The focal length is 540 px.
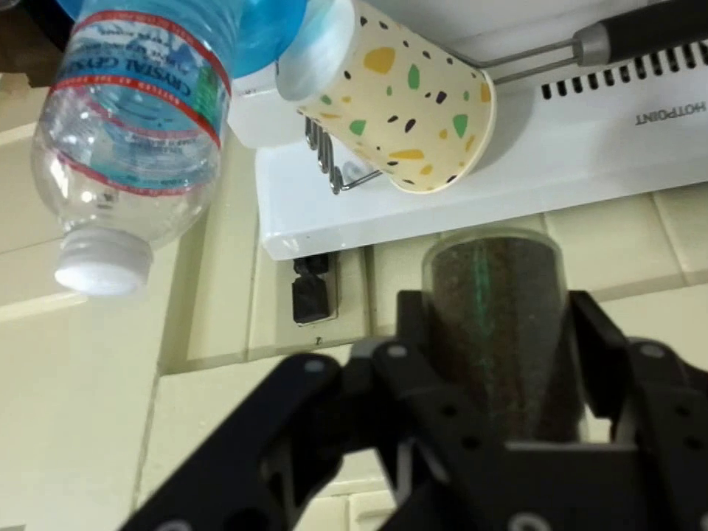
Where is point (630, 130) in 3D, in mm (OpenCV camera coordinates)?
(190, -93, 361)

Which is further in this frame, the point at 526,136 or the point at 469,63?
the point at 526,136

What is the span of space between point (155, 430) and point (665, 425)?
0.393 metres

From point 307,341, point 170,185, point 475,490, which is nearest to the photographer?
point 475,490

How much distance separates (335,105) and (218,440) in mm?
209

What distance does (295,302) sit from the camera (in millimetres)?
423

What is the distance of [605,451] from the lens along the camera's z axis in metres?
0.092

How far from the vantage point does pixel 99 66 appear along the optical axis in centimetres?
19.5

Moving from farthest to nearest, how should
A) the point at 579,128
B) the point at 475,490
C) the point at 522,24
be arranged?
1. the point at 579,128
2. the point at 522,24
3. the point at 475,490

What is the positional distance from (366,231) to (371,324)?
0.239ft

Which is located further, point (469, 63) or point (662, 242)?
point (662, 242)

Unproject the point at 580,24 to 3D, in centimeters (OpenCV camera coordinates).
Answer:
(14.2, -15.1, 33.1)

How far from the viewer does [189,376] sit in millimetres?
431

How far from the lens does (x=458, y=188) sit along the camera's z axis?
0.384 meters

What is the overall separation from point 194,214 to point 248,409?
0.127 m

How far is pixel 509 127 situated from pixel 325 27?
0.169 m

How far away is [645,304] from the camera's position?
348 mm

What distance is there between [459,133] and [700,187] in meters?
0.210

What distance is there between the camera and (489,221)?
0.403m

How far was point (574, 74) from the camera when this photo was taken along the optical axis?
36.6 centimetres

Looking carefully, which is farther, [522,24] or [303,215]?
[303,215]

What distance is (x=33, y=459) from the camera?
0.603 metres

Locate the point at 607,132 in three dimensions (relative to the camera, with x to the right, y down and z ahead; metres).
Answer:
(0.176, -0.093, 0.365)
